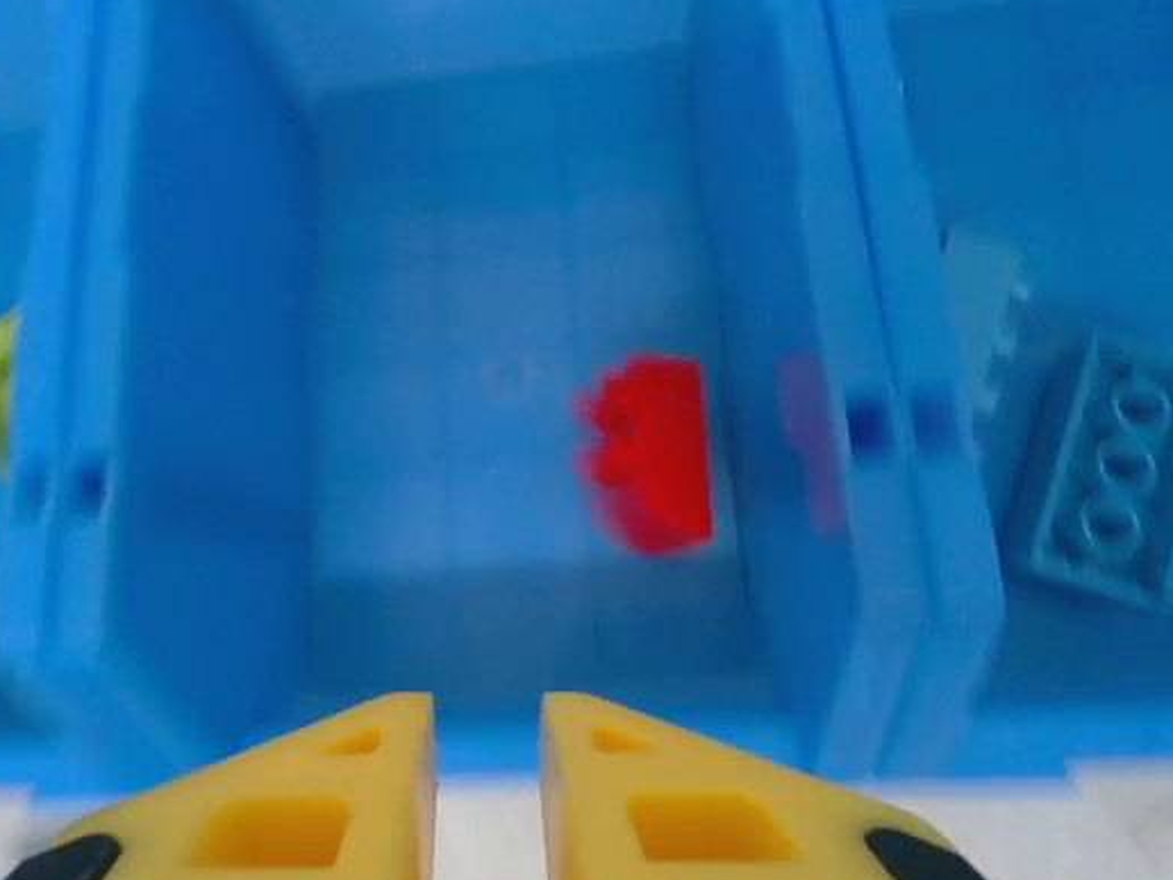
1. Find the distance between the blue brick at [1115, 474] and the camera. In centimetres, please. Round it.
23cm
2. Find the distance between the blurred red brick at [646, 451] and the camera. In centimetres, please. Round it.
25cm
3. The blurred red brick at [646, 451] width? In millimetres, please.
37mm
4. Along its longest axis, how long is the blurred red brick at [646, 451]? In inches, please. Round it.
2in
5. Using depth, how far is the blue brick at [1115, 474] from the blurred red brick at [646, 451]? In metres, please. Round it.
0.12m
